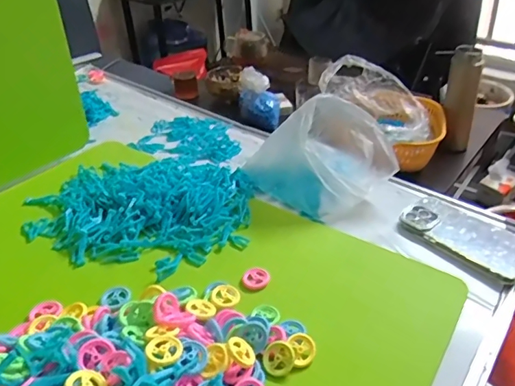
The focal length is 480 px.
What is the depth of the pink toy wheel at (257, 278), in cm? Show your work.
Endpoints: (240, 279), (270, 279)
Physical size ≈ 3.4 cm
Apparent size = 270 − 240 = 30 px
Distance from the camera = focal length × physical size ÷ apparent size = 480 × 3.4 ÷ 30 = 54.4 cm
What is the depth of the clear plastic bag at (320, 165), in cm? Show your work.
Endpoints: (272, 198), (369, 114)
Physical size ≈ 18.4 cm
Apparent size = √((369 − 272)² + (198 − 114)²) = 128 px
Distance from the camera = focal length × physical size ÷ apparent size = 480 × 18.4 ÷ 128 = 69.0 cm
